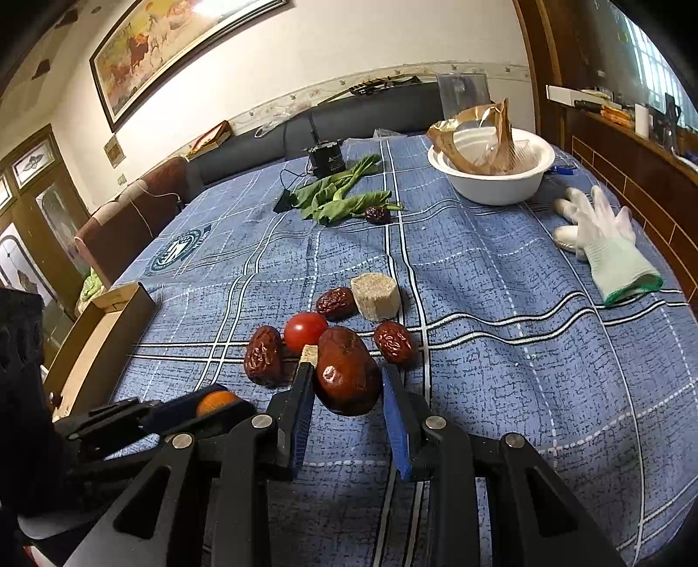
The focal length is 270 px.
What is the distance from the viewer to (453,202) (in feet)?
0.82

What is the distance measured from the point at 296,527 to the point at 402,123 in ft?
4.24

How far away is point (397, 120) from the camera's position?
3.211 ft

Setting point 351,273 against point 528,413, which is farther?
point 351,273

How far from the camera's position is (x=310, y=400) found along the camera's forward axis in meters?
0.10

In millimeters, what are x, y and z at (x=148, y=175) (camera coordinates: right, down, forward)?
(-1306, -839, 1280)

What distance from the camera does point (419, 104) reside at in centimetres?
92.1

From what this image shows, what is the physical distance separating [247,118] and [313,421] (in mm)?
1751

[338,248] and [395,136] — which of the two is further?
[395,136]

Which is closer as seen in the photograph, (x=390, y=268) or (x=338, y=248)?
(x=390, y=268)

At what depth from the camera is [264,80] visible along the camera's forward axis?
110.7 centimetres

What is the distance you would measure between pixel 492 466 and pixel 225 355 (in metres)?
0.20

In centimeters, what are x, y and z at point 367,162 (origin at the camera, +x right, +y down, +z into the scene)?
(3.5, -21.9, 38.3)

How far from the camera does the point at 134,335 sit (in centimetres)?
25.4

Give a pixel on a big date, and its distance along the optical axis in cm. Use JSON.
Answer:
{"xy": [347, 375], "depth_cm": 11.1}

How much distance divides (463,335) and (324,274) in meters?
0.13

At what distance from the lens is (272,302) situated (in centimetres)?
22.4

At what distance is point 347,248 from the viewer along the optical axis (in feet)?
0.78
